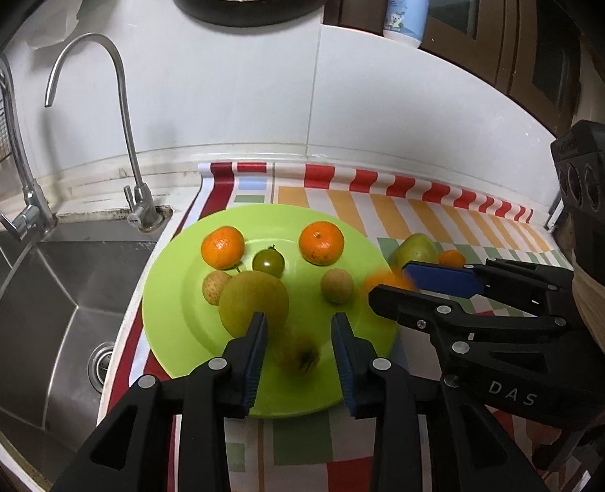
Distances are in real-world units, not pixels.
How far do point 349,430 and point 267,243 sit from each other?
0.19 m

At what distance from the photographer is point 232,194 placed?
32.6cm

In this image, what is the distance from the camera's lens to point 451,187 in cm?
35.5

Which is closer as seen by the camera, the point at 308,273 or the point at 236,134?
the point at 308,273

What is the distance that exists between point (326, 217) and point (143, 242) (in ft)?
0.77

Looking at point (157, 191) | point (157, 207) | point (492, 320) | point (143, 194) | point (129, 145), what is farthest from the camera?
point (157, 191)

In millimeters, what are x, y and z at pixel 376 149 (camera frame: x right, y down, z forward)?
(114, -150, 340)

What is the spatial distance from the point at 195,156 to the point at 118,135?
5.96 inches

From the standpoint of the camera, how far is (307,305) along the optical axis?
0.647 feet

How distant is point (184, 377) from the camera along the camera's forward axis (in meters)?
0.07

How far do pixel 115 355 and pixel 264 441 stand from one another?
0.455 ft

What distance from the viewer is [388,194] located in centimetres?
36.8

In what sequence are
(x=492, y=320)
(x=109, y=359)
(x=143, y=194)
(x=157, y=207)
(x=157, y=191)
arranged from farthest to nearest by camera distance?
1. (x=157, y=191)
2. (x=157, y=207)
3. (x=143, y=194)
4. (x=109, y=359)
5. (x=492, y=320)

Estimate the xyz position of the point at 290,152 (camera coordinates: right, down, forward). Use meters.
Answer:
(-0.018, -0.138, 0.338)

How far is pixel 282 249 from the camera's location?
0.799 ft

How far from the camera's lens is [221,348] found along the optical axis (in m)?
0.16

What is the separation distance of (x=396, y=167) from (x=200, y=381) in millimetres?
387

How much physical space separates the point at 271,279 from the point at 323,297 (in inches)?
2.52

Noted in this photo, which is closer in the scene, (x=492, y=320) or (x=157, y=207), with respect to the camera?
(x=492, y=320)

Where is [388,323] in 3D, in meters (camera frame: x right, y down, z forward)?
(0.068, 0.060, 0.174)

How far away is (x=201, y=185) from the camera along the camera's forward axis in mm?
339

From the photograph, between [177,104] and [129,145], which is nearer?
[129,145]

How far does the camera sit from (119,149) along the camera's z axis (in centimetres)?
29.2
